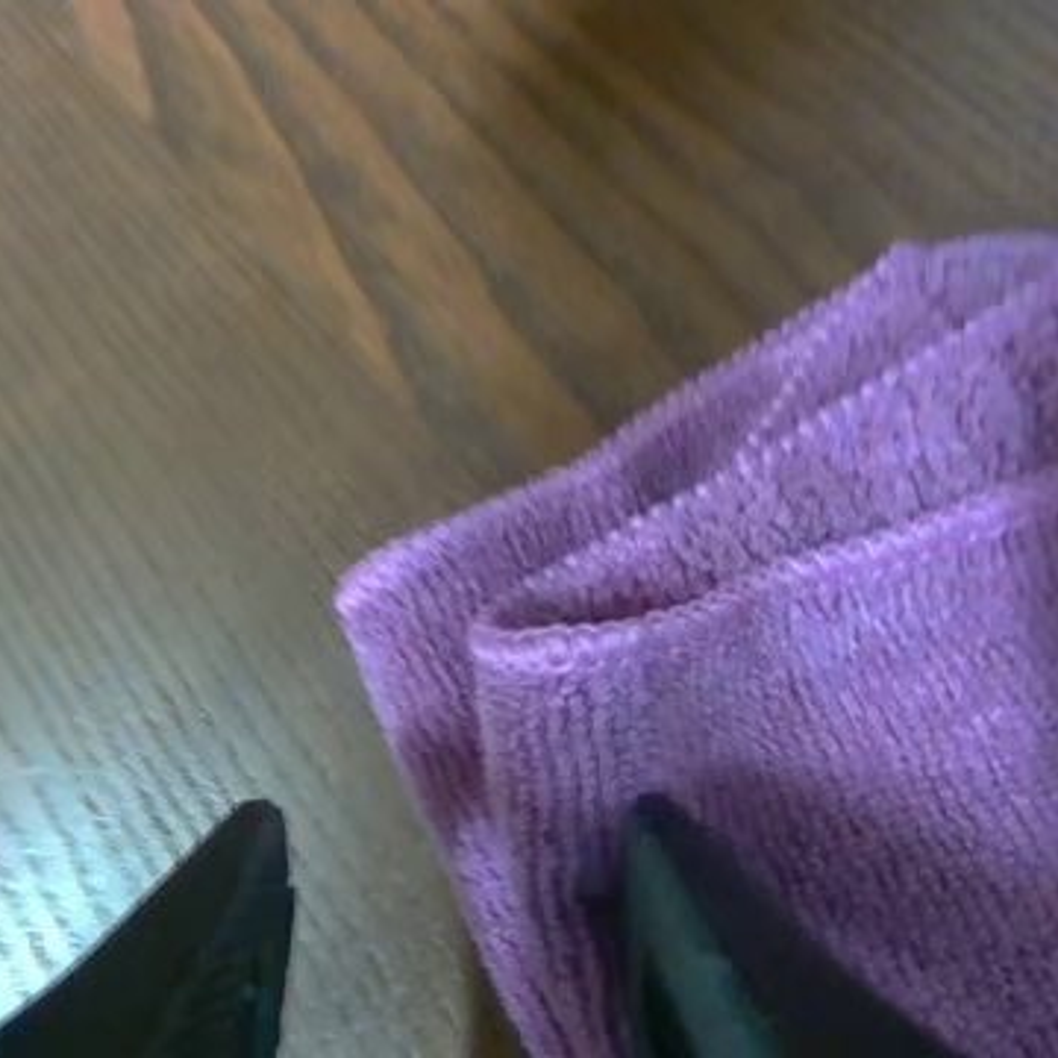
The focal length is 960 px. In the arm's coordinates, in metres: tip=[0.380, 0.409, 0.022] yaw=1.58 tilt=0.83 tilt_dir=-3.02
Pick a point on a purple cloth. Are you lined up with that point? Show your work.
Purple cloth: pixel (941, 603)
Going straight down, the gripper lands at: (453, 880)
Offset right in the image ≈ 0.055 m
Offset up in the image ≈ 0.027 m
Image right, in the arm's axes = (cos(yaw), sin(yaw)) = (cos(1.58), sin(1.58)) = (-0.009, 1.000)
Image up, in the arm's axes = (-sin(yaw), cos(yaw)) = (-1.000, -0.009)
Move = offset right × image right + offset up × image up = 0.055 × (-0.009, 1.000) + 0.027 × (-1.000, -0.009) = (-0.027, 0.055) m
Goal = tip + move = (0.380, 0.409) + (-0.027, 0.055) = (0.353, 0.464) m
Distance to move = √((-0.027)² + 0.055²) = 0.061 m
Lined up (within 0.02 m)? 0.061 ≥ 0.02, so no
